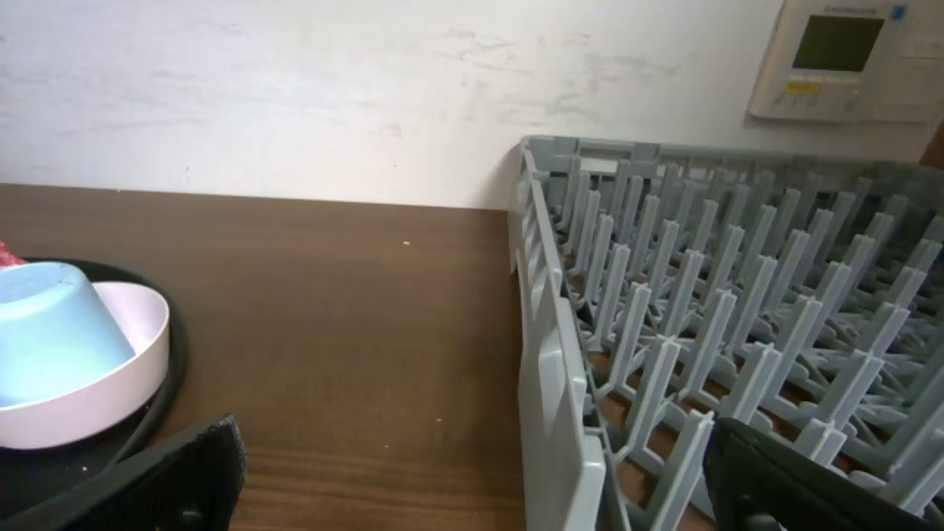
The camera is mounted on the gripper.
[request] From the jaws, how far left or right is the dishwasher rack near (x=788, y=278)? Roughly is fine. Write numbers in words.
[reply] Right: two hundred seventy millimetres.
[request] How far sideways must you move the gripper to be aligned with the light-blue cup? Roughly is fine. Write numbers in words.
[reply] Left: two hundred twenty-six millimetres.
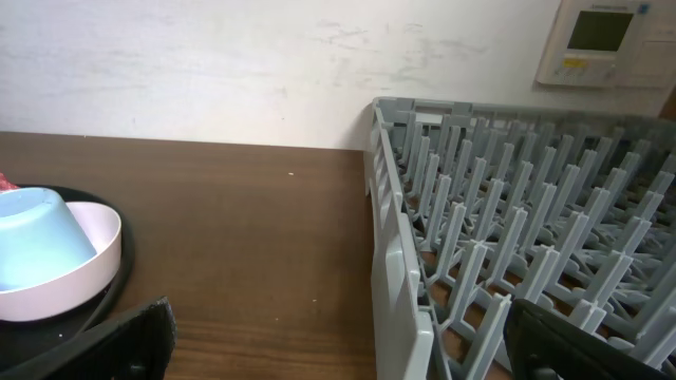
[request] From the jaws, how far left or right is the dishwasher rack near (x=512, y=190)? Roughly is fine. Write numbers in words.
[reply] Right: two hundred fifteen millimetres.
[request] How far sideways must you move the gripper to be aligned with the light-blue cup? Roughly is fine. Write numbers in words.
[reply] Left: two hundred twenty-six millimetres.
